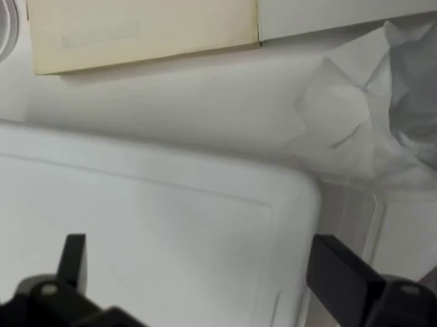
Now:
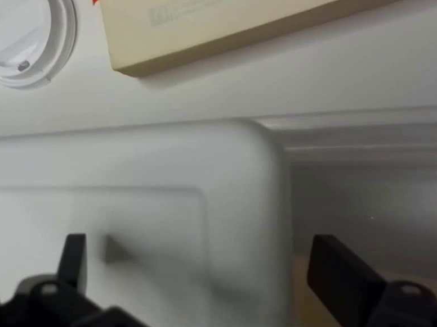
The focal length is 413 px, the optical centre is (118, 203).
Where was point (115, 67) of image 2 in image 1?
[36, 72]
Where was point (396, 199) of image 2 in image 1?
hidden
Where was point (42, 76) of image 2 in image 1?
out of view
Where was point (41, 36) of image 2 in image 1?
out of view
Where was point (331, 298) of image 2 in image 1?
on the gripper
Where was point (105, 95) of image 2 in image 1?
[36, 84]
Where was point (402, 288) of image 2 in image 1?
on the gripper
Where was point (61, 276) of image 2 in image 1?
on the gripper
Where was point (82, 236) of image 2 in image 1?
on the gripper
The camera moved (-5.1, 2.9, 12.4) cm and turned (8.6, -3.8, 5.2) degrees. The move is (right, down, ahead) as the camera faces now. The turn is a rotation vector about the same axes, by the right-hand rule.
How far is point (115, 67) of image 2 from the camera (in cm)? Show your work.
Match in image 1: (36, 72)
Lens distortion: small
Without the rotation = (36, 72) rotated by (-8.6, 3.8, -5.2) degrees = (58, 145)
Shift in y = 145 - 67 = 78 px
Pixels from centre = 145 - 203 = -58 px
Depth = (focal length * move down - pixels from centre * move ahead) / shift = (413 * 2.9 - (-58) * 12.4) / 78 = (1197.7 - (-719.2)) / 78 = 1916.9 / 78 = 24.6 cm
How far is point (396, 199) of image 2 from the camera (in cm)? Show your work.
Match in image 1: hidden, so can't triangulate
Depth ≈ 23.0 cm
